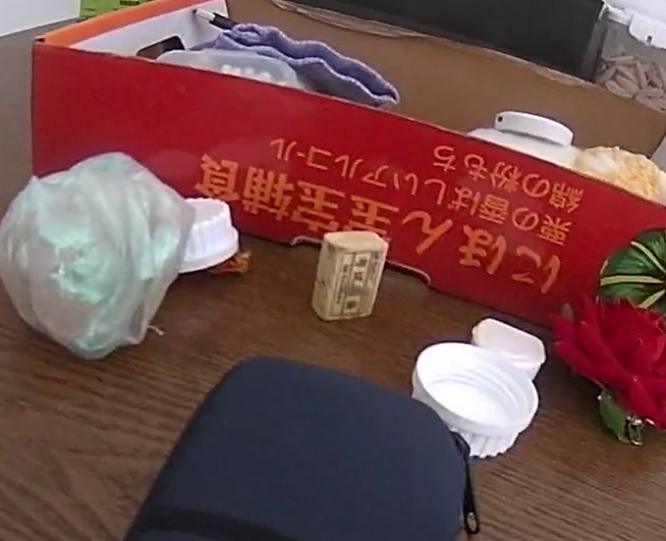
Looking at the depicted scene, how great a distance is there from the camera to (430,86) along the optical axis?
19.55 inches

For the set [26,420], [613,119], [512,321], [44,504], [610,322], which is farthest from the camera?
[613,119]

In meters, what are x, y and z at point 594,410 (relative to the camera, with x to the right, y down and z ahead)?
(0.100, 0.050, 0.261)

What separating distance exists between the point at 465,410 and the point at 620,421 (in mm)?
67

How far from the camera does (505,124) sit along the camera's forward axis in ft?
1.199

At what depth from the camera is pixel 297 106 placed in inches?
11.27

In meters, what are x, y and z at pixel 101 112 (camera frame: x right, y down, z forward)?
(-0.100, -0.073, 0.308)

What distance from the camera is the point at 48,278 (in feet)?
0.694

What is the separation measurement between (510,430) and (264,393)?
83 mm

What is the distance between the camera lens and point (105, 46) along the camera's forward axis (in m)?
0.354

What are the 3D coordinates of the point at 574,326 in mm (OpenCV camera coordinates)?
(91, 19, 265)

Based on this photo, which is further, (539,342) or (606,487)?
(539,342)

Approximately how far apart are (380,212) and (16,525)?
18.8 centimetres

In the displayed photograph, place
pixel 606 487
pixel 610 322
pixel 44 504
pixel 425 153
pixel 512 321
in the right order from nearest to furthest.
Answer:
pixel 44 504 < pixel 606 487 < pixel 610 322 < pixel 425 153 < pixel 512 321

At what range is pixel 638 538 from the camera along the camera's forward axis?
0.205 metres

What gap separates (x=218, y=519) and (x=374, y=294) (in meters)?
0.148

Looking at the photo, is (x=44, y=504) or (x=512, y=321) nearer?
(x=44, y=504)

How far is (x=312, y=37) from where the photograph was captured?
0.500m

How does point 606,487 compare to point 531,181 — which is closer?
point 606,487

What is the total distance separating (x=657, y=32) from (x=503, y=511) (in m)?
0.447

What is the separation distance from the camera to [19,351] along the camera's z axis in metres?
0.226

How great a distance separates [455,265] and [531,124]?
0.336 ft

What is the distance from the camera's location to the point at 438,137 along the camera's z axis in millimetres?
278
